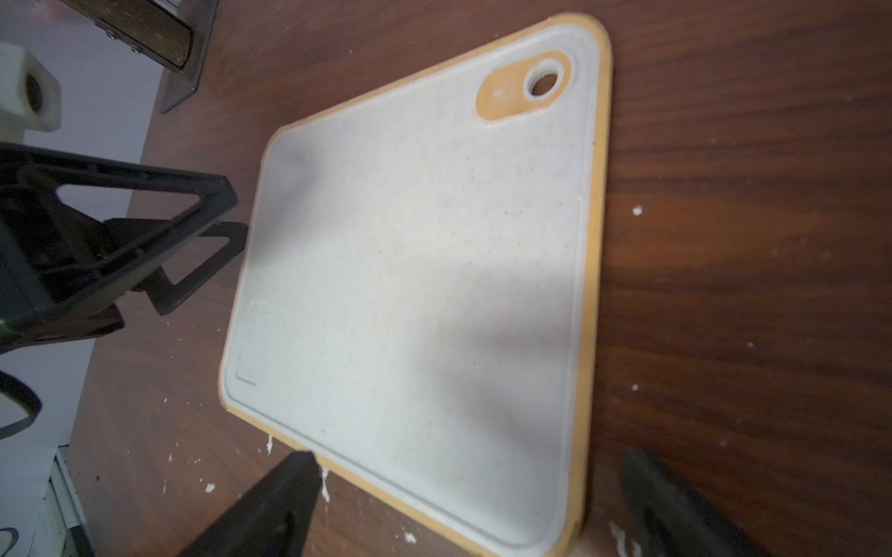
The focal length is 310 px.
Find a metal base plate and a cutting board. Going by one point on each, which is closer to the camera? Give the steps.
Metal base plate: at (184, 87), depth ~ 42.5 cm
Cutting board: at (410, 351), depth ~ 14.6 cm
Depths: 14.6 < 42.5
Answer: cutting board
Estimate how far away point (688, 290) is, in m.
0.096
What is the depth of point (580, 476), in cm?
10.1
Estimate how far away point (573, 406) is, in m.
0.105
